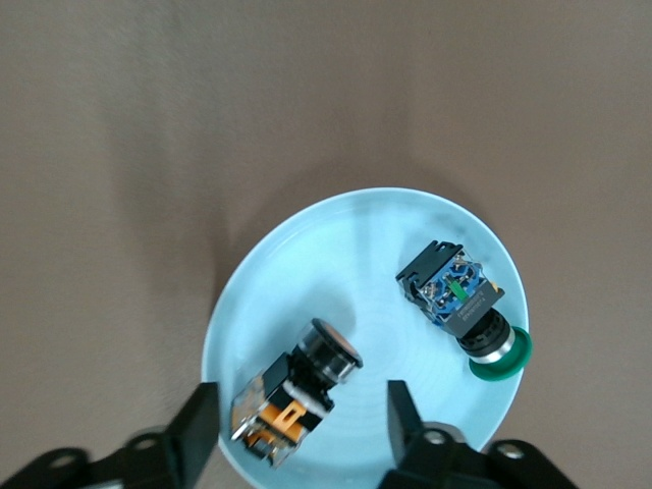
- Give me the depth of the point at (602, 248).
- 0.263 m
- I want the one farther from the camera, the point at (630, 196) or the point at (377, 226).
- the point at (630, 196)
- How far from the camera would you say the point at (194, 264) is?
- 0.201 m
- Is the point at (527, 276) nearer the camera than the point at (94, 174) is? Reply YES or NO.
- NO
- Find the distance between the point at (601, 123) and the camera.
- 0.246 m
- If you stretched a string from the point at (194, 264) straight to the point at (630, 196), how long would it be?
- 0.279 m
